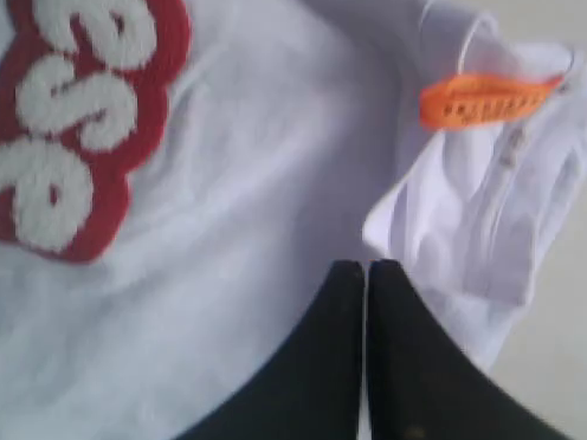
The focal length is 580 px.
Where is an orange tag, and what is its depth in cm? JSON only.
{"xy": [466, 99], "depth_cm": 18.4}
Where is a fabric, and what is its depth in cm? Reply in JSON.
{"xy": [292, 163], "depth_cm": 23.3}
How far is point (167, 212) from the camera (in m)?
0.217
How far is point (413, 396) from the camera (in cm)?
7.1
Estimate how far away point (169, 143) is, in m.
0.217
